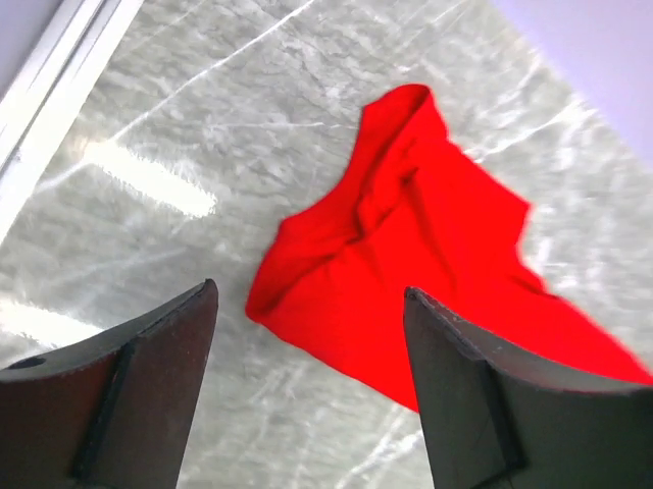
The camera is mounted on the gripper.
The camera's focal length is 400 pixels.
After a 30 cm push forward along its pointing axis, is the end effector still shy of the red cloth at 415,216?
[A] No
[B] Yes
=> A
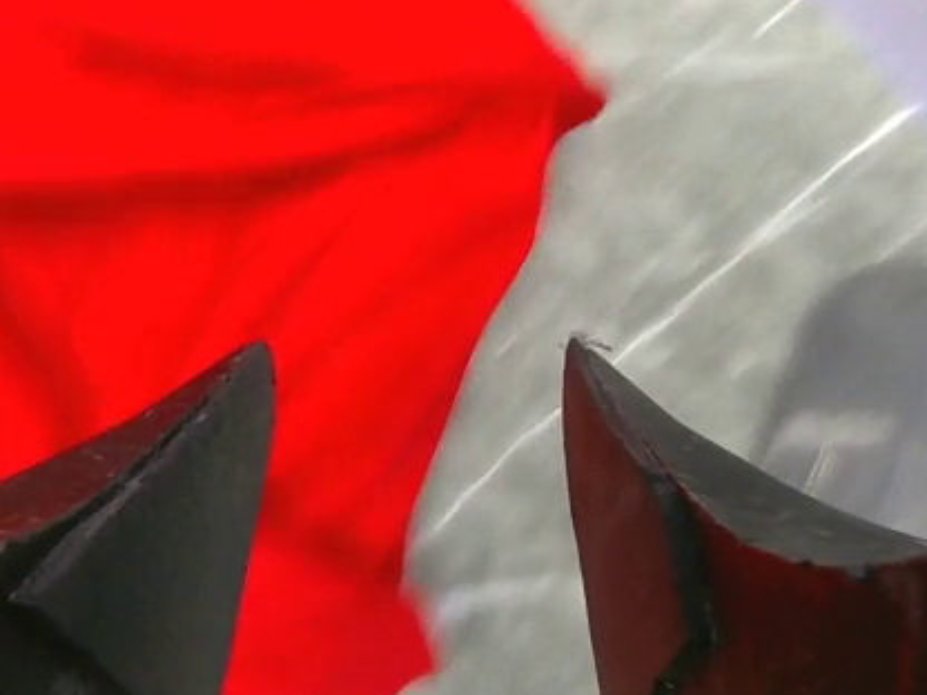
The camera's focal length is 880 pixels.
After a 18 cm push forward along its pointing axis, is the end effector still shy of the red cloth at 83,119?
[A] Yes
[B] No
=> B
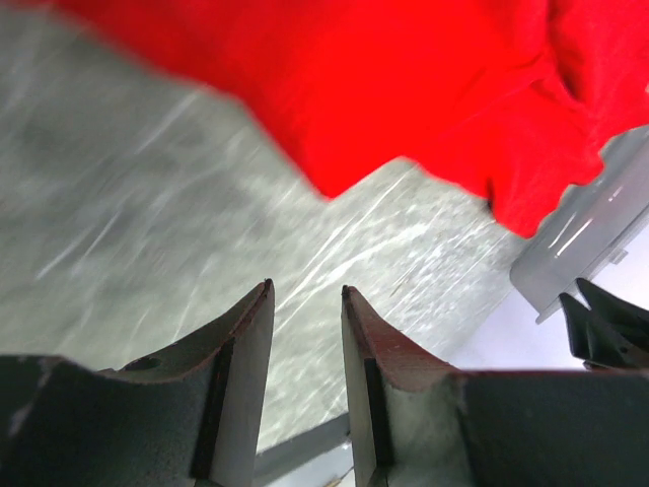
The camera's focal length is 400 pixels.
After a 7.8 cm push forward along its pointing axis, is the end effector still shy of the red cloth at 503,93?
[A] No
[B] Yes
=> B
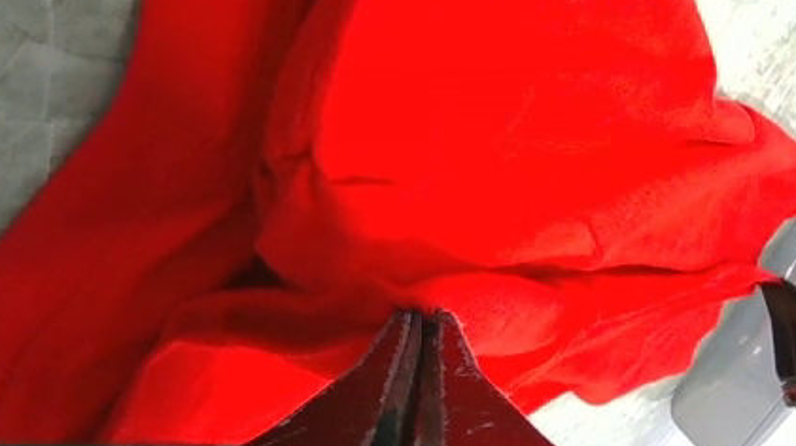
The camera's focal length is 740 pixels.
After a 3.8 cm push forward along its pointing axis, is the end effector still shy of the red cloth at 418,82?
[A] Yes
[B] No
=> A
